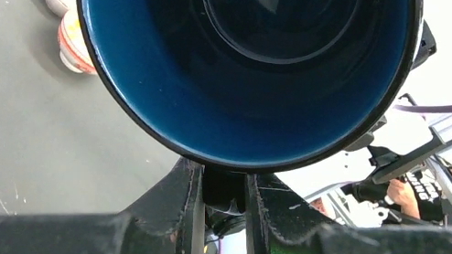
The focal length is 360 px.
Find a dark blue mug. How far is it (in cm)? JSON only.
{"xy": [251, 15], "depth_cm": 15.0}
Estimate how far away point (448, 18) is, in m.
0.680
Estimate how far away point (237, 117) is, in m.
0.133
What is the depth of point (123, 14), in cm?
12.1
